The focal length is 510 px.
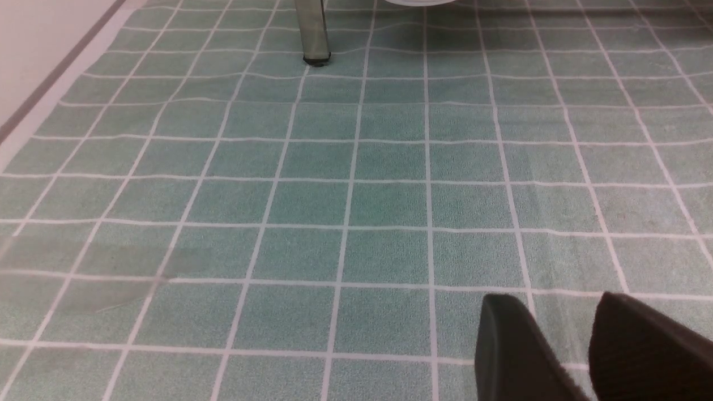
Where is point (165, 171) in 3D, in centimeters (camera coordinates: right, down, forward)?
(-11.0, -1.7, 29.8)

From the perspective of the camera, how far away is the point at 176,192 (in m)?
0.285

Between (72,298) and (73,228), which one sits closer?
(72,298)

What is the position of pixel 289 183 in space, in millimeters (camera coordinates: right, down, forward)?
(-38, -10, 287)

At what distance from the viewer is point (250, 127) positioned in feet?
1.069

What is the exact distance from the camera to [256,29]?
42.0cm

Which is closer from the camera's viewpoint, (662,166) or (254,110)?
(662,166)

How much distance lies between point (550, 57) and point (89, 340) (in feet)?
1.122

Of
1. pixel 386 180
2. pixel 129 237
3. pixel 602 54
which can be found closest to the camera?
pixel 129 237

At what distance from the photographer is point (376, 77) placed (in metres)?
0.363

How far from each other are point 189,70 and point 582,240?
0.289 meters

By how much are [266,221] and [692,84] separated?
0.296m

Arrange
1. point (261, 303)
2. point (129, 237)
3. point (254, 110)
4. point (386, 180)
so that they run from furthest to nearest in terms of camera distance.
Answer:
1. point (254, 110)
2. point (386, 180)
3. point (129, 237)
4. point (261, 303)

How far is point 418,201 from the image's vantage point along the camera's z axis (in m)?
0.274

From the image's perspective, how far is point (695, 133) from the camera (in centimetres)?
30.6

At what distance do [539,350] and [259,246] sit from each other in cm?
18.5

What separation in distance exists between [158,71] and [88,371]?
0.239m

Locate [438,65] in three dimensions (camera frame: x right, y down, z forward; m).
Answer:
(0.059, -0.097, 0.371)

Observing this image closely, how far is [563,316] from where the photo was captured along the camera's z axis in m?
0.221

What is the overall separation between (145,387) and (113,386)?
1.3 centimetres

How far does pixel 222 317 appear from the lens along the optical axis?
0.742 feet

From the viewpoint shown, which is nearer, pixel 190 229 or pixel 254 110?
pixel 190 229

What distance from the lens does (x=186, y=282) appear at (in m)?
0.240
